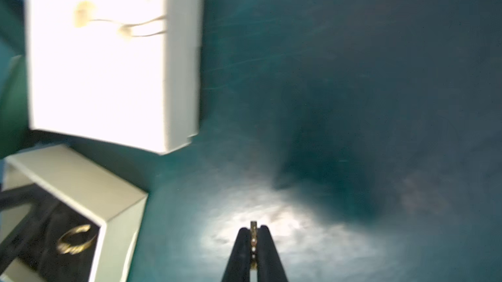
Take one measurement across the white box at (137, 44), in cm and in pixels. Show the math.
Actual size ≈ 9.4 cm
Opposite edges: (26, 44), (200, 44)
Size in the image = 200 - 26 = 174 px
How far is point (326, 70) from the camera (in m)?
0.11
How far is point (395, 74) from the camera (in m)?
0.10
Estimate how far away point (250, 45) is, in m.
0.12
